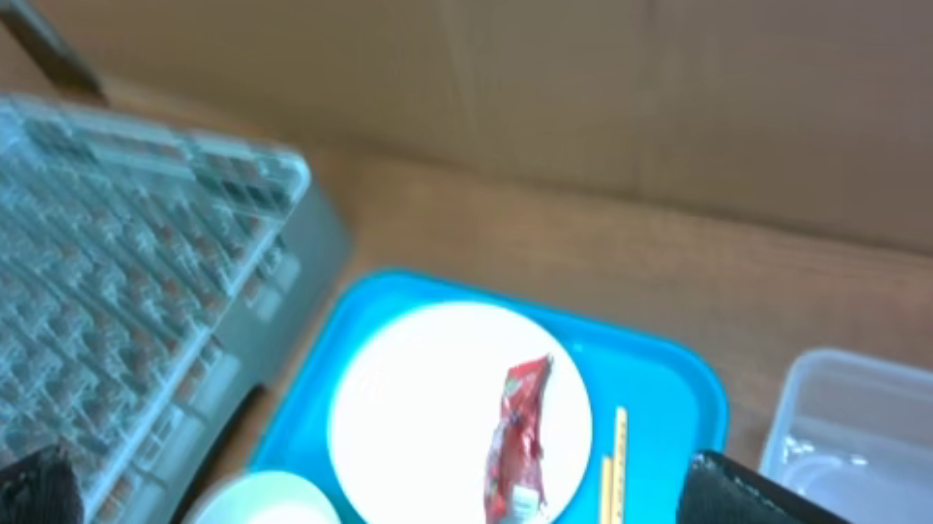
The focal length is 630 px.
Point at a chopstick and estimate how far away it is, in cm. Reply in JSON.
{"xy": [616, 465], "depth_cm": 41.1}
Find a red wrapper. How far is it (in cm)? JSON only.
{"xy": [517, 519], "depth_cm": 40.2}
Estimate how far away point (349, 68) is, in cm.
57.0
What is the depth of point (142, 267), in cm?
60.7
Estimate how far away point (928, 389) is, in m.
0.315
